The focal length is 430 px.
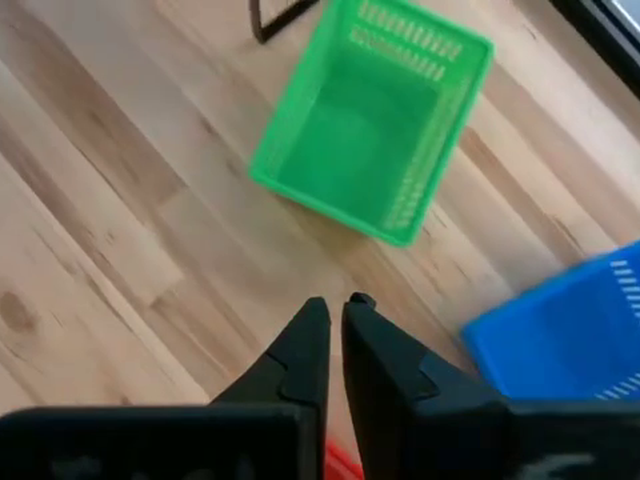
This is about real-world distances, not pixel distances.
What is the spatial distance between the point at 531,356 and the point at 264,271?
0.701 ft

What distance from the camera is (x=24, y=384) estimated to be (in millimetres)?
293

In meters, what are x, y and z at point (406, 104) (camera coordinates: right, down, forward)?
(0.067, -0.106, 0.342)

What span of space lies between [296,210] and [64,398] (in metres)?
0.214

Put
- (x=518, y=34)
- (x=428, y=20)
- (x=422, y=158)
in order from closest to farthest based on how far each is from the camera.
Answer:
(x=428, y=20) → (x=422, y=158) → (x=518, y=34)

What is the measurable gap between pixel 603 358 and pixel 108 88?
432 millimetres

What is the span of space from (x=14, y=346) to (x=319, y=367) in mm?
318

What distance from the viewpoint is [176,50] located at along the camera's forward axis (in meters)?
0.328

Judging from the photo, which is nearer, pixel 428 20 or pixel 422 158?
pixel 428 20

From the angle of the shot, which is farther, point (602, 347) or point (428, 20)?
point (602, 347)

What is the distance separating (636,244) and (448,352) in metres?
0.144

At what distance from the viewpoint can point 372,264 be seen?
0.330m

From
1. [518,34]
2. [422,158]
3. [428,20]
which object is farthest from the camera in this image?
[518,34]

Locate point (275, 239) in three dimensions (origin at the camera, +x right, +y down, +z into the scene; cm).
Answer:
(-3.4, 0.0, 32.3)

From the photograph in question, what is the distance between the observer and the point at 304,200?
0.892 feet

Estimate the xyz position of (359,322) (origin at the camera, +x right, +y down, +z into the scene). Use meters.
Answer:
(0.008, 0.017, 0.090)

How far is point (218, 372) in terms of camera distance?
309 millimetres

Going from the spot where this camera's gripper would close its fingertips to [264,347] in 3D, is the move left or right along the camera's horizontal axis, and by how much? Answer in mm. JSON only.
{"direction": "left", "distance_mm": 45}

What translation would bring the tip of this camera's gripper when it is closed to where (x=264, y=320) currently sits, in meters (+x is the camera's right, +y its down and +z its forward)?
(-0.046, 0.041, 0.207)

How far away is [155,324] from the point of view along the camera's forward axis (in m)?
0.307

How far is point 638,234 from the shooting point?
357 millimetres

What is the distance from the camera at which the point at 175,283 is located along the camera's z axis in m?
0.312

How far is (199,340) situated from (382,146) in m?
0.201

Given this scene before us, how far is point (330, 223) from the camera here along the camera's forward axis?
1.081 ft

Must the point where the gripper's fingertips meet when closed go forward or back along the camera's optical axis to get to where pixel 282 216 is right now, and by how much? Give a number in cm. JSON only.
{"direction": "forward", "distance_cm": 21.6}

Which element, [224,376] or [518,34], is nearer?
[224,376]

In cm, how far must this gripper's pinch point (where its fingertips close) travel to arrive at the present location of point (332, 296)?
21.6
